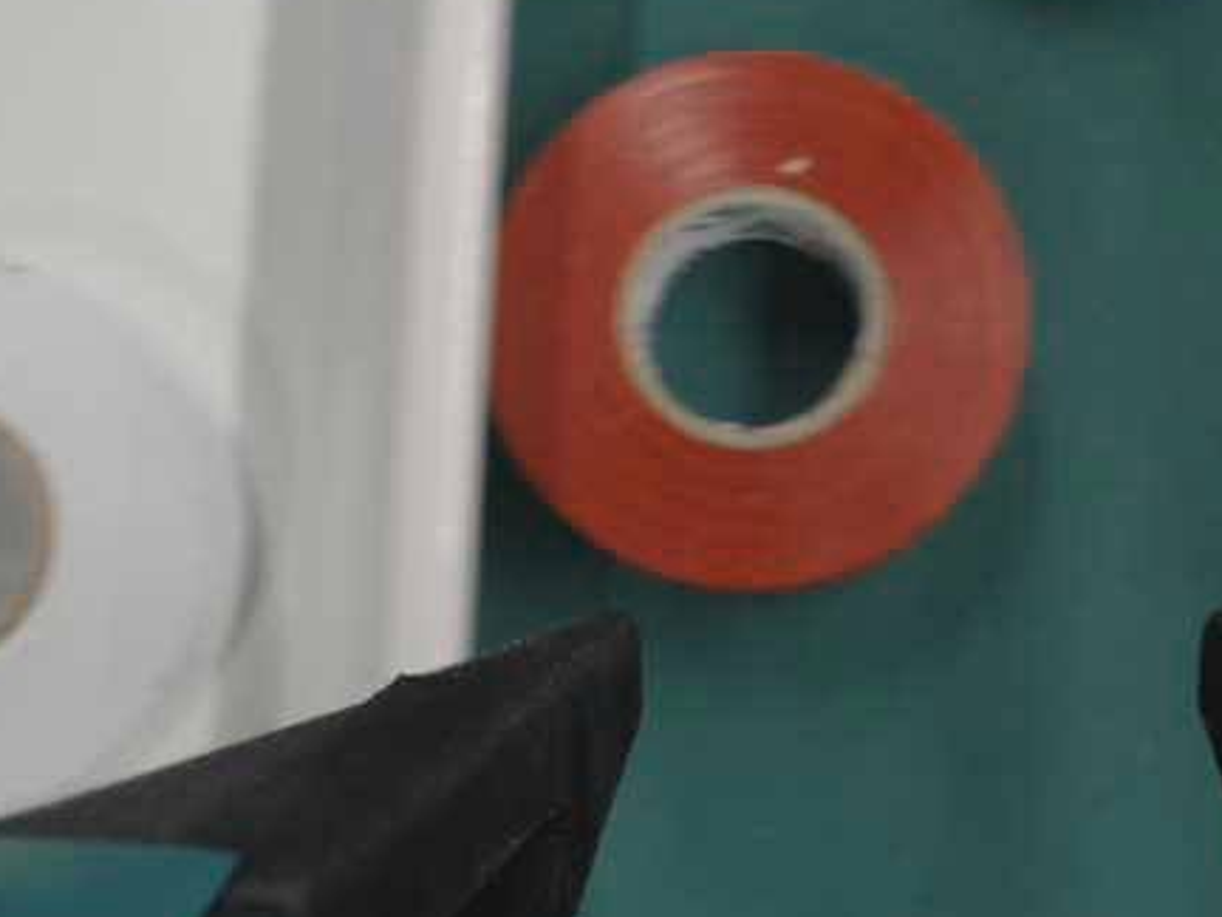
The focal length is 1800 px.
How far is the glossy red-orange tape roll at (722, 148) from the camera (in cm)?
24.7
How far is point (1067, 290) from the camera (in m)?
0.267
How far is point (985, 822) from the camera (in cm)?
26.0
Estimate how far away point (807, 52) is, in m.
0.268
